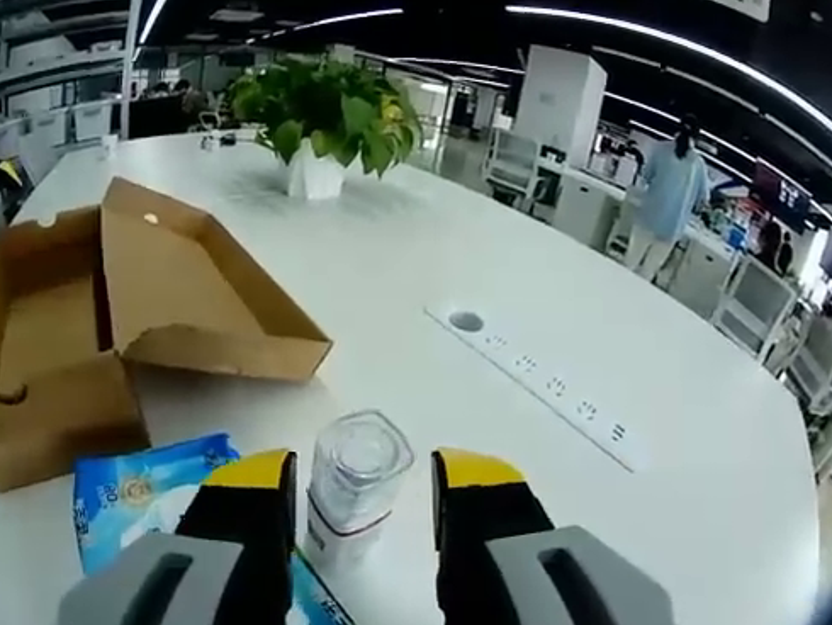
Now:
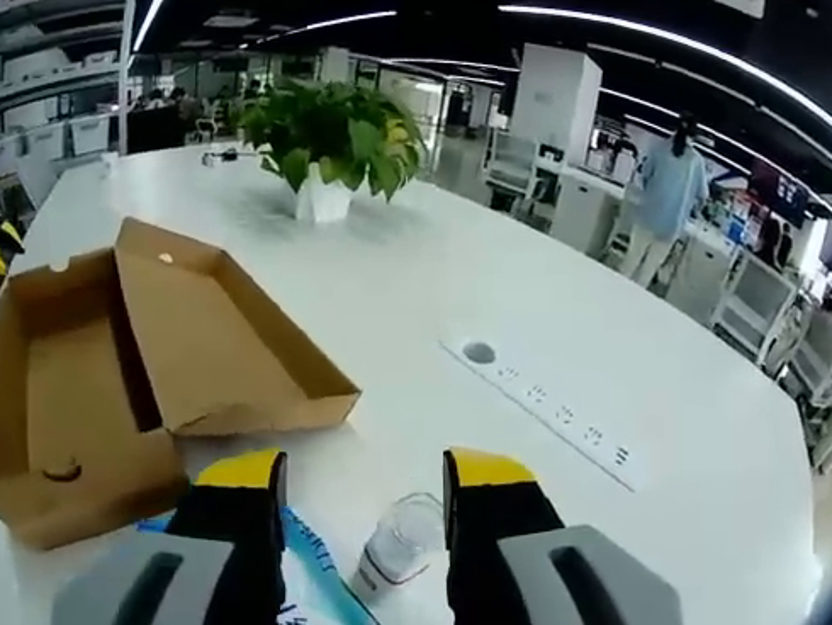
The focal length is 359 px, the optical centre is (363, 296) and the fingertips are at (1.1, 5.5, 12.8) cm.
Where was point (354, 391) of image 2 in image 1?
[324, 340]
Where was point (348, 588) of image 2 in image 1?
[302, 555]
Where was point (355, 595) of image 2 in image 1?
[308, 562]
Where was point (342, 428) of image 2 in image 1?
[312, 383]
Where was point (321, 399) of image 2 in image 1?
[285, 339]
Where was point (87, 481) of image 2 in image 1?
[36, 407]
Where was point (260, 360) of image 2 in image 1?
[235, 315]
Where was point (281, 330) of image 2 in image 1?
[258, 285]
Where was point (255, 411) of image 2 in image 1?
[215, 348]
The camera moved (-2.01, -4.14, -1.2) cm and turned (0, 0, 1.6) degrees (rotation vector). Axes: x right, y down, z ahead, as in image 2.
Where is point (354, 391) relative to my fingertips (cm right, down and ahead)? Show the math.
In image 1: (324, 340)
Lens distortion: small
With the camera's turn undone = (324, 340) rotated by (0, 0, -1.6) degrees = (325, 341)
Disparity in y = 341 - 391 = -50 px
Pixels from centre = 341 - 296 = 45 px
Depth = (focal length × move down - pixels from centre × move ahead) / disparity = (359 × (-4.14) - 45 × (-1.2)) / (-50) = (-1486.26 - (-54)) / (-50) = -1432.26 / (-50) = 28.6 cm
Right of the camera ≈ -0.8 cm
Down from the camera ≈ 7.7 cm
Offset = (right, down, depth) - fingertips = (-0.8, 7.7, 28.6) - (1.1, 5.5, 12.8) = (-1.9, 2.2, 15.8) cm
Between the fingers? no
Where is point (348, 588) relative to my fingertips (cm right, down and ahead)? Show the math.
In image 1: (302, 555)
Lens distortion: too large to triangulate
Depth ≈ 16.1 cm
Right of the camera ≈ -0.9 cm
Down from the camera ≈ 17.4 cm
Offset = (right, down, depth) - fingertips = (-0.9, 17.4, 16.1) - (1.1, 5.5, 12.8) = (-2.0, 11.9, 3.3) cm
Between the fingers? no
